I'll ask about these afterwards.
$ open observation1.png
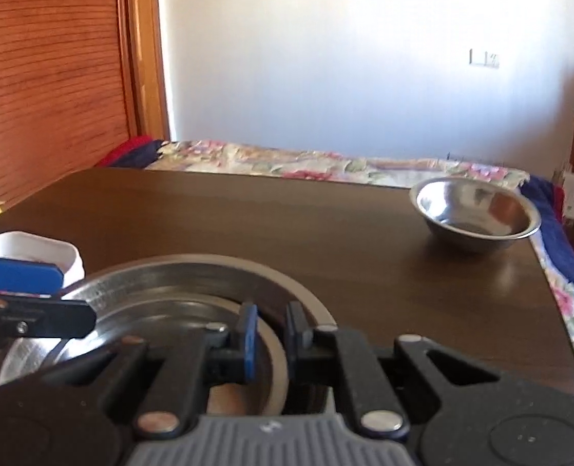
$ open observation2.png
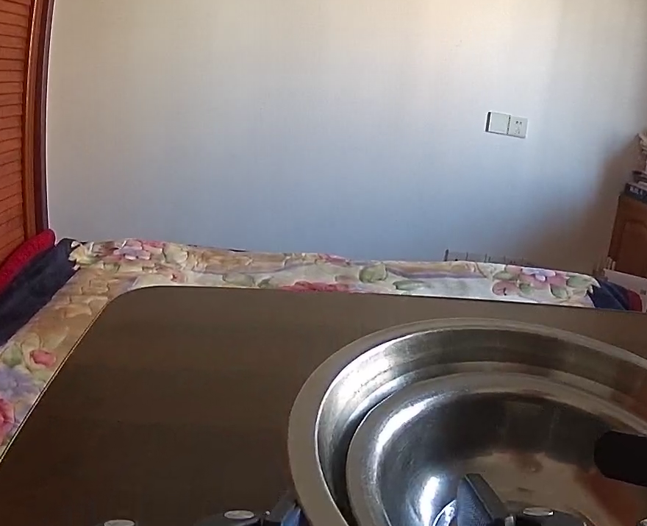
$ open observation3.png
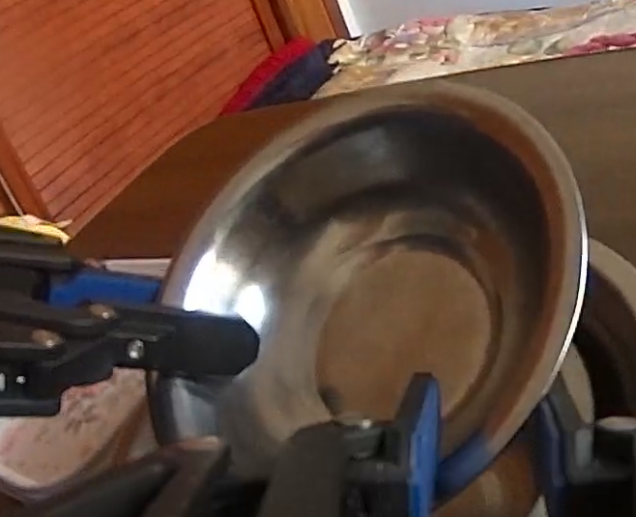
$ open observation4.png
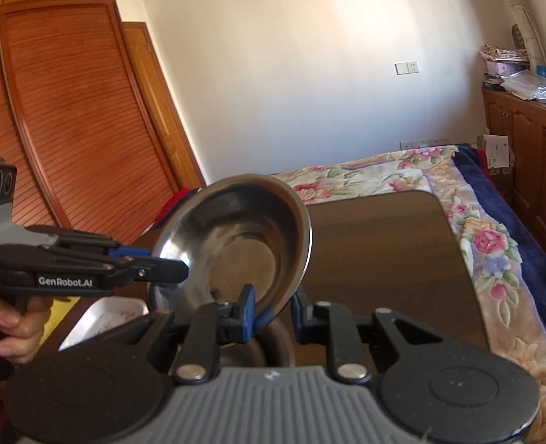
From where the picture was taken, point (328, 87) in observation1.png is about 2.0 meters away.
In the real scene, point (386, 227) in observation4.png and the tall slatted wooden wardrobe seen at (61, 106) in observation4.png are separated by 1.2 meters, point to point.
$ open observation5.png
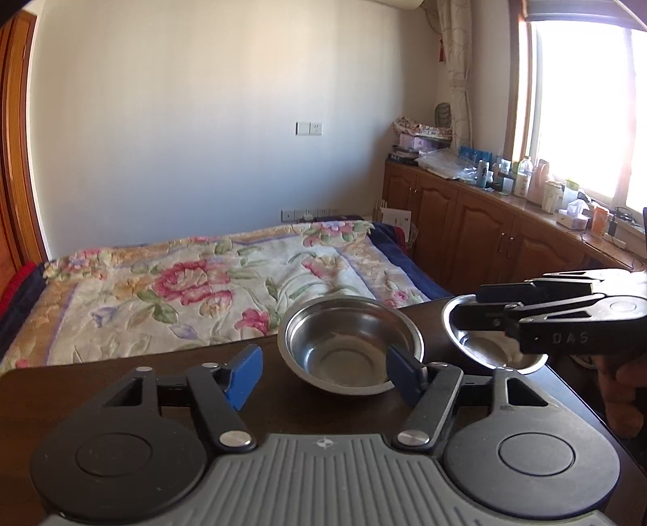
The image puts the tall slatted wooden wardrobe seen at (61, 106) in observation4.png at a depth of 0.8 meters.
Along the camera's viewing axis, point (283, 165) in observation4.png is 2.3 meters out.
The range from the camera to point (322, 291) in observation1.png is 0.3 meters.
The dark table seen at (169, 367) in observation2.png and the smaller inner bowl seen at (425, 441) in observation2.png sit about 0.2 meters from each other.
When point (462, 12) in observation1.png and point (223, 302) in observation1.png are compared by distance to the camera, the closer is point (223, 302) in observation1.png.
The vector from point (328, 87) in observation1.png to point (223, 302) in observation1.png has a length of 2.0 meters.
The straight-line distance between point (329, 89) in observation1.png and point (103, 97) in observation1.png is 1.3 meters.
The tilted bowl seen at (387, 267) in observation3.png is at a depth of 0.2 meters.
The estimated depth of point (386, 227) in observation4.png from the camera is 0.4 meters.
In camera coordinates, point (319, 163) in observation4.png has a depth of 2.2 meters.
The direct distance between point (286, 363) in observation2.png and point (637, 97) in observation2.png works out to 2.3 meters.
